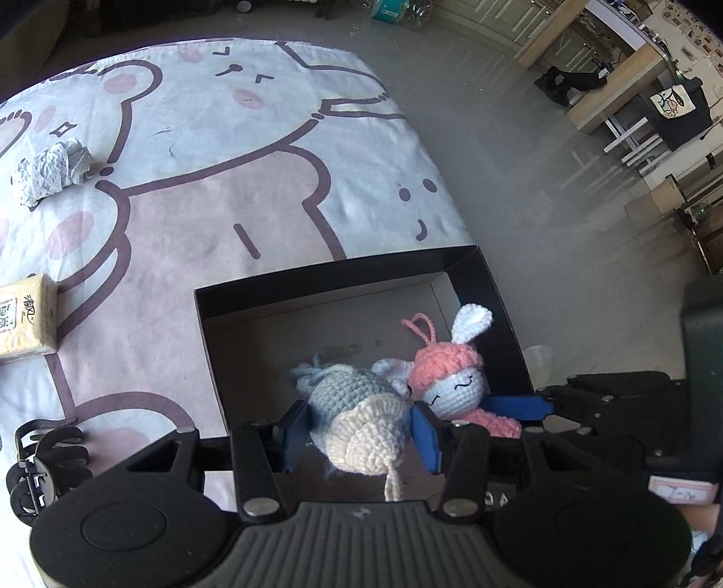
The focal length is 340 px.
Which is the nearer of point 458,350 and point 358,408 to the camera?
point 358,408

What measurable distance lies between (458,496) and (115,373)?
22.1 cm

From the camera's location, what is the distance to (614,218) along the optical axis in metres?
1.01

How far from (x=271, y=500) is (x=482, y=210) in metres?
0.70

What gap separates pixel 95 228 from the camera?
20.0 cm

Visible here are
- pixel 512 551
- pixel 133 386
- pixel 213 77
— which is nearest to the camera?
pixel 512 551

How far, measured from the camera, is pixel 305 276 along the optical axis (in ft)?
0.63

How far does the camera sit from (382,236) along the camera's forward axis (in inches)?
11.51

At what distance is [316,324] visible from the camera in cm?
24.3

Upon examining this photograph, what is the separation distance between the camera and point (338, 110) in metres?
0.34

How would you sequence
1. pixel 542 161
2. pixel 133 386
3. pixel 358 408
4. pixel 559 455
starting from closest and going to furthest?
pixel 559 455 → pixel 358 408 → pixel 133 386 → pixel 542 161

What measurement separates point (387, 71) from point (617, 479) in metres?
1.01

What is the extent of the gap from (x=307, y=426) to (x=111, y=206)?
0.803ft

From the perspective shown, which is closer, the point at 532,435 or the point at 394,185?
the point at 532,435

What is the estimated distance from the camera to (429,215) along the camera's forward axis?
0.33m

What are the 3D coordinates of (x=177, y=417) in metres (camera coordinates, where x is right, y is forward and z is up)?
(-0.119, 0.191, -0.057)

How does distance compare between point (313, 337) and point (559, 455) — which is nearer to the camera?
point (559, 455)

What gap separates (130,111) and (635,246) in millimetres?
1625

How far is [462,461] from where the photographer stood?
0.08m

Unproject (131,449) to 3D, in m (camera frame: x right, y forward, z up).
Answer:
(-0.149, 0.173, -0.078)

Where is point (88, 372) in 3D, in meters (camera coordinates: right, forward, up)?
(-0.186, 0.174, -0.029)

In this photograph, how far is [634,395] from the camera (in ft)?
0.45

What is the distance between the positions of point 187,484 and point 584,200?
4.189ft
